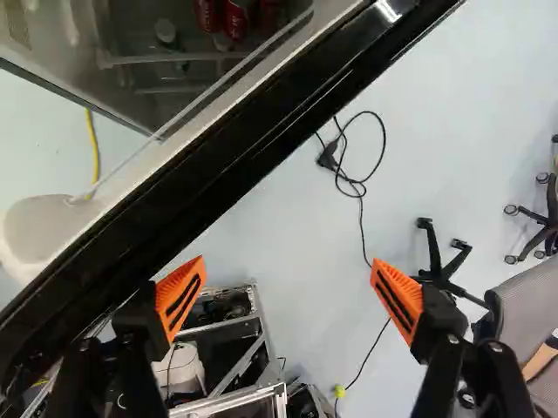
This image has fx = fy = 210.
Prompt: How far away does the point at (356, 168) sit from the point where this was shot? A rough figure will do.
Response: I'd say 1.04m.

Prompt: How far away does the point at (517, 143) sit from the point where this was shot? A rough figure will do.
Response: I'd say 1.32m.

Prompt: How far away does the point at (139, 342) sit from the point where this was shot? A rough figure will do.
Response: I'd say 0.10m.

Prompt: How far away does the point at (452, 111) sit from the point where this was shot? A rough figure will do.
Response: I'd say 1.13m.

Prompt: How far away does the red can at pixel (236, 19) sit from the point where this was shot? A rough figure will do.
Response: I'd say 0.37m.

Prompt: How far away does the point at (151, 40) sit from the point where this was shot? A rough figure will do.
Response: I'd say 0.45m.

